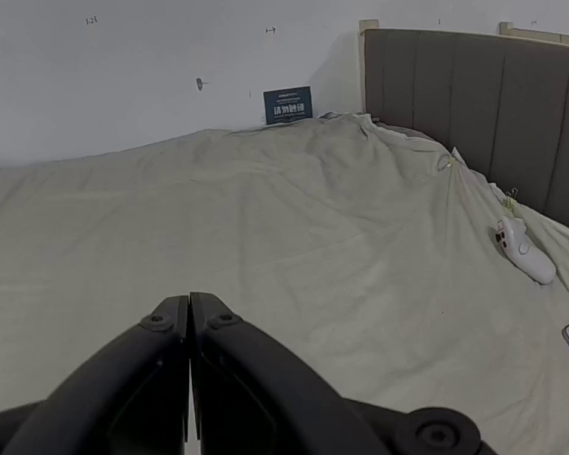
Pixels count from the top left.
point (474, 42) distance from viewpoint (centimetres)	58.5
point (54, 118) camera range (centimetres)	96.9
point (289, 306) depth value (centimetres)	45.9
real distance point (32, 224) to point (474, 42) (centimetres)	101.6
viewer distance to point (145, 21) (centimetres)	89.9
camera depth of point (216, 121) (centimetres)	113.7
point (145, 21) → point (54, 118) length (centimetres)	47.9
